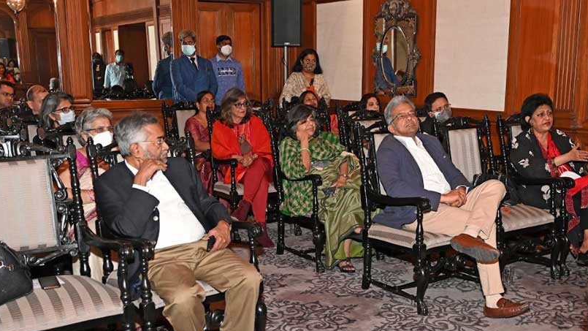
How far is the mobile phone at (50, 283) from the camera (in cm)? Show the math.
Edge pixels: (39, 284), (59, 281)
Real size parallel to the image plane ≈ 8.5 cm
Size in the image = √((59 − 39)² + (284 − 281)²) = 20 px
Focal length ≈ 640 px
Depth = focal length × real size ÷ size in the image = 640 × 8.5 ÷ 20 = 272.0 cm
